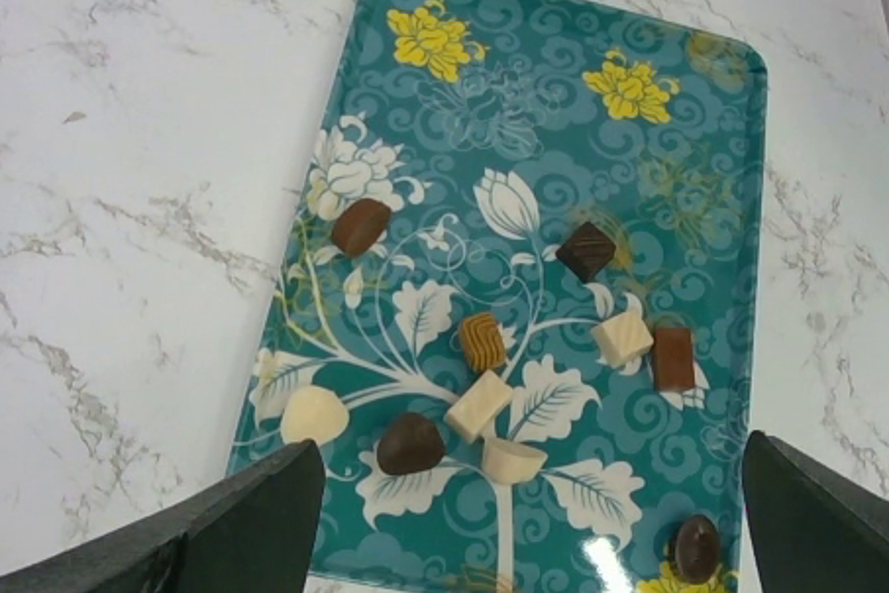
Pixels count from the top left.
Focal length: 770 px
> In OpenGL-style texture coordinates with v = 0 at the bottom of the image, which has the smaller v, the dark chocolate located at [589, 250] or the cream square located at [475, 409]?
the cream square
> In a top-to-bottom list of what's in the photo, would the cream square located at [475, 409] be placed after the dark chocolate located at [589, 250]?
yes
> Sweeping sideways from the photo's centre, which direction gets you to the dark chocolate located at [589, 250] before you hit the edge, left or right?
right
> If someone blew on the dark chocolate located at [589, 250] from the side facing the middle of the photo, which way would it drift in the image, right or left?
right
